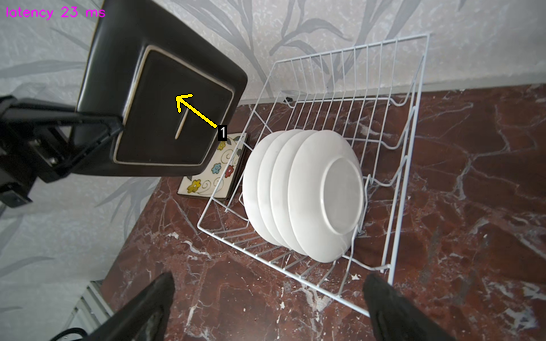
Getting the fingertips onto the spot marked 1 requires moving 10.5cm to the left, 5.8cm up and 18.7cm forward.
